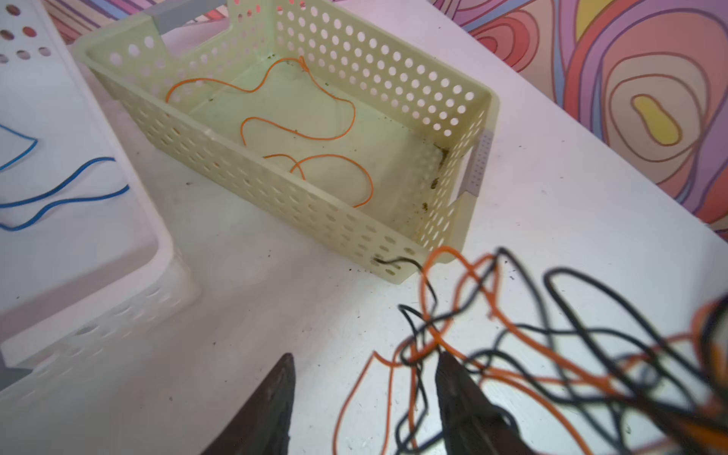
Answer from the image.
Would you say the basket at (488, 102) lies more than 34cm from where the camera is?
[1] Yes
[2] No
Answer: [2] No
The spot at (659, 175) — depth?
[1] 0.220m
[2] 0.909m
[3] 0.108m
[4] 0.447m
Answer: [4] 0.447m
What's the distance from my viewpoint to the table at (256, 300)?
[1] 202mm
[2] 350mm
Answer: [1] 202mm
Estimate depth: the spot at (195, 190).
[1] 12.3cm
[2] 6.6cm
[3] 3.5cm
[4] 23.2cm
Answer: [4] 23.2cm
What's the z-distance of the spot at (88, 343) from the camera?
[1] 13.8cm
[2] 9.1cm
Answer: [1] 13.8cm
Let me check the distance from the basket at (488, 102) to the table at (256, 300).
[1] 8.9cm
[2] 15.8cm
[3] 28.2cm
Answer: [3] 28.2cm
